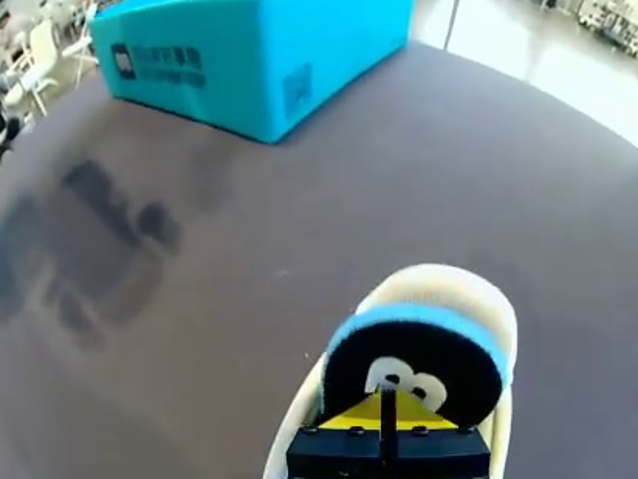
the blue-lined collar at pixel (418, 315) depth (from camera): 75 millimeters
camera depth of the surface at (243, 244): 234 millimeters
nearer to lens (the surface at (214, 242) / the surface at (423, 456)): the surface at (423, 456)
